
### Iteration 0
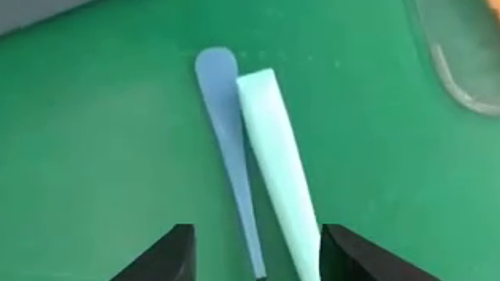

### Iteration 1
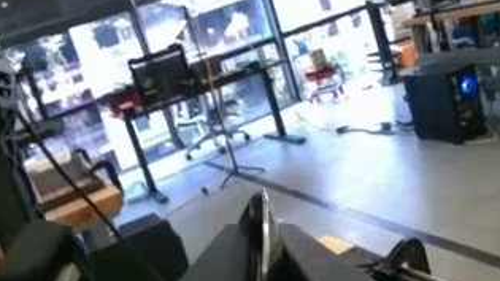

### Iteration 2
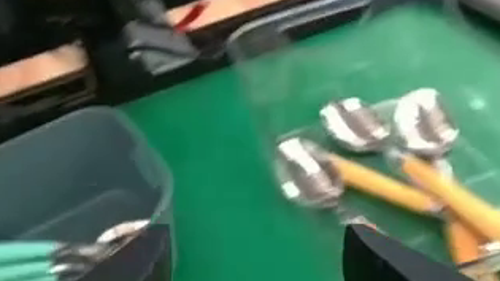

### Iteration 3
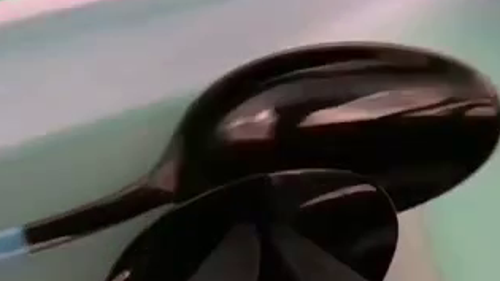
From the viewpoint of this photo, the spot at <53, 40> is 11.4 cm away.
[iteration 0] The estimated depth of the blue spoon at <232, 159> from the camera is 23.9 cm.
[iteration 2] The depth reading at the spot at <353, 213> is 37.4 cm.
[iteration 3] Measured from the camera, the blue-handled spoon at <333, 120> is 10.7 cm away.
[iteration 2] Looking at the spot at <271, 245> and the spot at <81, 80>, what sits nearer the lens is the spot at <271, 245>.
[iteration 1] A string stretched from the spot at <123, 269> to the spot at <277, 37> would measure 373.4 cm.
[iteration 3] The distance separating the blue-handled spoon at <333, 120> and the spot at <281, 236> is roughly 2.6 cm.
